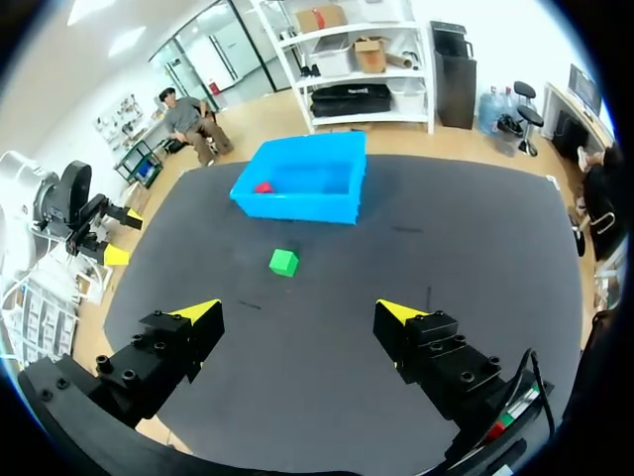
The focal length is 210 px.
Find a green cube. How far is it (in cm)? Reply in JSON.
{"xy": [284, 262], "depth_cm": 30.2}
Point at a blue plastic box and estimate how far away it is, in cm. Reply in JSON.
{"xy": [315, 173], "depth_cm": 42.5}
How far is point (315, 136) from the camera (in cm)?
38.4
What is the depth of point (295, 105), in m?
2.42
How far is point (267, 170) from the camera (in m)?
0.45
